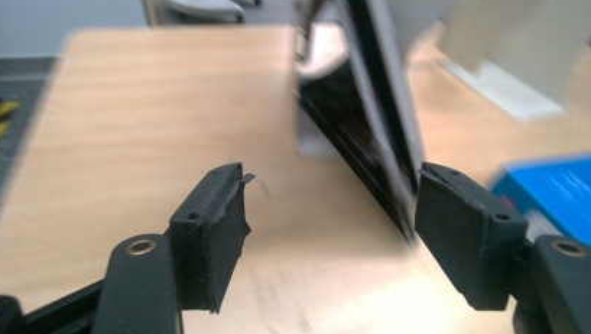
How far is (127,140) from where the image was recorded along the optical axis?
0.260m

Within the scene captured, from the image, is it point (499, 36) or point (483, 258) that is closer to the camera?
point (483, 258)

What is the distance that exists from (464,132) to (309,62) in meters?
0.192

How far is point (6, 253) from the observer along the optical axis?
7.28 inches

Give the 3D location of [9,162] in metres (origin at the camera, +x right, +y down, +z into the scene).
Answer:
(-0.911, -0.014, 1.000)

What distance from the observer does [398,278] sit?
7.83 inches

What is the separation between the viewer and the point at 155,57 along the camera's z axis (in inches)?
14.16

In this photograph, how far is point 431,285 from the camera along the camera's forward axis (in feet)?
0.648

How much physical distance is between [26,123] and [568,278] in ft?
4.892

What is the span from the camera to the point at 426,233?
3.60 inches

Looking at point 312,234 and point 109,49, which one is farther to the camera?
point 109,49

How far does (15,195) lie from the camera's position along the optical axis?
0.213 meters

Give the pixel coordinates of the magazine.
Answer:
[374, 112]

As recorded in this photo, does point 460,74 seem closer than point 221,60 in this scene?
No

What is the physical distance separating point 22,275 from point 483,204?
0.230 meters

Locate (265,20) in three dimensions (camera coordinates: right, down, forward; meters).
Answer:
(-0.189, -0.912, 1.957)

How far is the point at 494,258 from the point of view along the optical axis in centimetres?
6.7

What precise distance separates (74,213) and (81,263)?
0.134 ft
